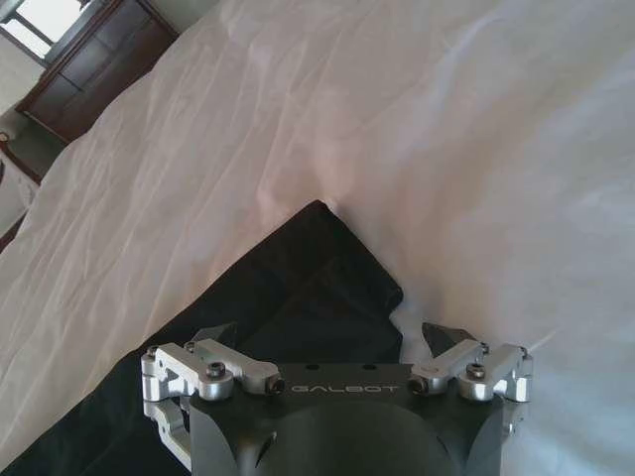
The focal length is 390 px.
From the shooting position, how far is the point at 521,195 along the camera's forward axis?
0.709 feet

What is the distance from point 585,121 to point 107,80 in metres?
3.11

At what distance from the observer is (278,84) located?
20.18 inches

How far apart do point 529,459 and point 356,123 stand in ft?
0.87

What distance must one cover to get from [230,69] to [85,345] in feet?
1.63

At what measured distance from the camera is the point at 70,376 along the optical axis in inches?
16.23

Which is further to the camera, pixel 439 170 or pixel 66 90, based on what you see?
pixel 66 90

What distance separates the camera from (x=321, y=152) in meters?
0.35

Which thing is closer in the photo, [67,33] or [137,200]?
[137,200]

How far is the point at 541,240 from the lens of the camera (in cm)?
19.8

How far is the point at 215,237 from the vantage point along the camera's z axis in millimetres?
400

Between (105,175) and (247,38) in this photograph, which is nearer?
(247,38)

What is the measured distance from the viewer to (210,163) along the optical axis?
51.3cm

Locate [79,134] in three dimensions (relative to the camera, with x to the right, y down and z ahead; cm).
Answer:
(-169.0, -77.8, 279.4)

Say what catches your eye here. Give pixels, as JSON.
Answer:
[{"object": "black fabric", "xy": [299, 288]}]

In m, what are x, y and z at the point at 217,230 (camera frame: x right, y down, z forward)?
(-0.099, -0.011, 0.405)

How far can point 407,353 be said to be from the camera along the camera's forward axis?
0.689ft

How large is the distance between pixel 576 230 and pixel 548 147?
0.189 ft
